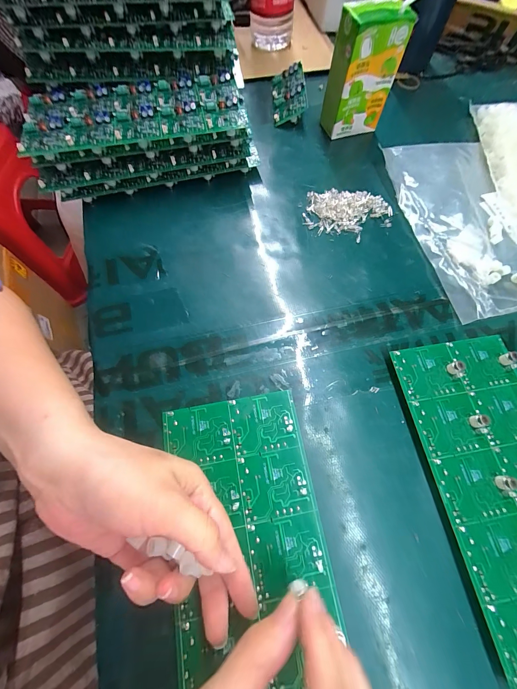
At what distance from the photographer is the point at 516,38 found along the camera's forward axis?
41.3cm

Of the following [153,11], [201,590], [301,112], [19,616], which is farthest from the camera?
[301,112]

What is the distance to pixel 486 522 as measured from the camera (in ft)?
0.677

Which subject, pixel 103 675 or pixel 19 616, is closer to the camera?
pixel 103 675

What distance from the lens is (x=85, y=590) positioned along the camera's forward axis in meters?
0.248

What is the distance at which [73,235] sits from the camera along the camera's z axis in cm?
68.5

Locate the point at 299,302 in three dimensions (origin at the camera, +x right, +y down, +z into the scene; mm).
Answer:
(41, -42, 280)

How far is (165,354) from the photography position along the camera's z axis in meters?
0.259

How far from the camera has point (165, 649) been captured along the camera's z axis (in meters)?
0.184

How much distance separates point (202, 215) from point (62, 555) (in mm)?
351

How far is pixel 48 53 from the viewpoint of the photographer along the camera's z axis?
0.975 ft

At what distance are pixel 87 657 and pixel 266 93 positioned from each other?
0.676 m

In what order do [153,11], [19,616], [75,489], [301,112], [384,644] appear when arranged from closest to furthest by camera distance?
1. [75,489]
2. [384,644]
3. [19,616]
4. [153,11]
5. [301,112]

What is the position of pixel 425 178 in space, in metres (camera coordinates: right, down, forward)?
(0.193, -0.192, 0.328)

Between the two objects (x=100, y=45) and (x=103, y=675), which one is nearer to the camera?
(x=103, y=675)

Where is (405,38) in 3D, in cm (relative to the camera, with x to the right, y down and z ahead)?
(15.4, -32.1, 29.7)

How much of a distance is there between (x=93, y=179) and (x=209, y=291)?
179 millimetres

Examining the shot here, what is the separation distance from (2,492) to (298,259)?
33.0 centimetres

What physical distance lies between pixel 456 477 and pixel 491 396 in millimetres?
76

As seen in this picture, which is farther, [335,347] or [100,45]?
[100,45]

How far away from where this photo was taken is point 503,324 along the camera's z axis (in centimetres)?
27.4

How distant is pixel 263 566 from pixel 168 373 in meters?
0.164

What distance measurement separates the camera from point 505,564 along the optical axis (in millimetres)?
198
